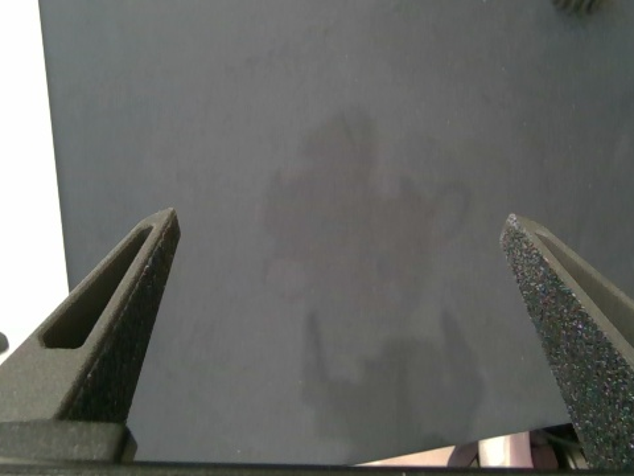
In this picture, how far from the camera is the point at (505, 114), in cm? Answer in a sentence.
Its depth is about 34.5 cm.
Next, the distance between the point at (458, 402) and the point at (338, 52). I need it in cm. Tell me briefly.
Close to 30.4 cm.
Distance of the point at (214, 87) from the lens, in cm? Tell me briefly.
Maybe 39.4 cm.
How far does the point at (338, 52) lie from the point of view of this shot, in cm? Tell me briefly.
Depth: 37.9 cm.
